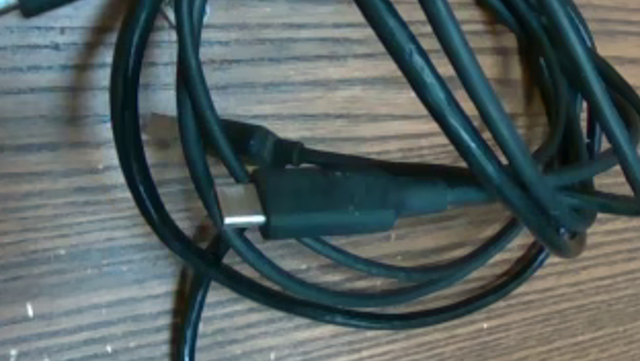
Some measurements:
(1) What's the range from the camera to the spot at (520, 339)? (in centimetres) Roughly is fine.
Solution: 21 centimetres from the camera.
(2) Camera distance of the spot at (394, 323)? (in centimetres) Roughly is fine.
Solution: It's roughly 19 centimetres from the lens.
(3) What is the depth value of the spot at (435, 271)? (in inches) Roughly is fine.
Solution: Its depth is about 8 inches.
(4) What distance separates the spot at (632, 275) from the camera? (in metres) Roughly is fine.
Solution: About 0.23 metres.
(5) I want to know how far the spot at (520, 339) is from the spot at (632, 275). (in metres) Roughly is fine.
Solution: Just about 0.05 metres.
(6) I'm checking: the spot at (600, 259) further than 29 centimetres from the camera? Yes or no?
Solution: No.
